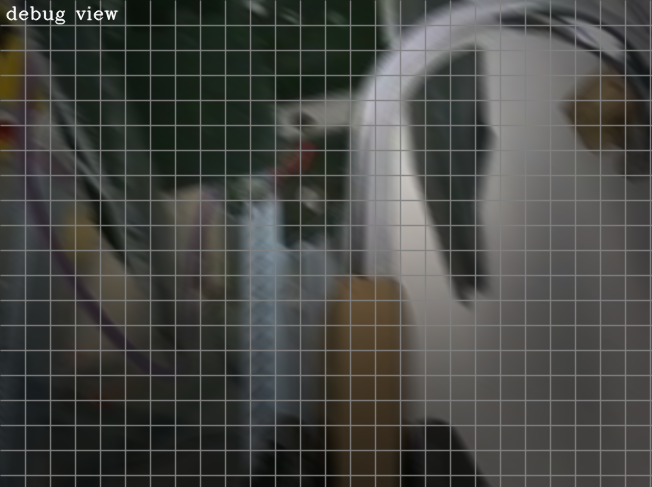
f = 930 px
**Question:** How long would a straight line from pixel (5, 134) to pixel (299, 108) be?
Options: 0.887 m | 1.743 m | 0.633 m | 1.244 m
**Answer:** 0.887 m

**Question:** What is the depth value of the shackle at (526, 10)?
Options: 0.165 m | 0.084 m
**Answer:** 0.165 m

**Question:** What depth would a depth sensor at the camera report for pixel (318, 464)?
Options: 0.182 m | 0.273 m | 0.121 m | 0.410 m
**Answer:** 0.121 m

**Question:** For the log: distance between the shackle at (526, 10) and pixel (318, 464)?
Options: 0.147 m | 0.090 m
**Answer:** 0.090 m

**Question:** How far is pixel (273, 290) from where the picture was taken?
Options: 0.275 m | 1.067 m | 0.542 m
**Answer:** 0.542 m

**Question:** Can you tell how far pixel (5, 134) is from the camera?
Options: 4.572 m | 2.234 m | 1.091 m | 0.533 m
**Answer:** 1.091 m

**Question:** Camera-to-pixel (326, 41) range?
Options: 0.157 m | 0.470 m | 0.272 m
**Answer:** 0.272 m

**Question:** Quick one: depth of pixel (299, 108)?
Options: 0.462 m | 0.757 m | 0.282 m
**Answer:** 0.282 m

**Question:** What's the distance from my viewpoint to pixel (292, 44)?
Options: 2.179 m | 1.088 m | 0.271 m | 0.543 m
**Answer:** 0.271 m

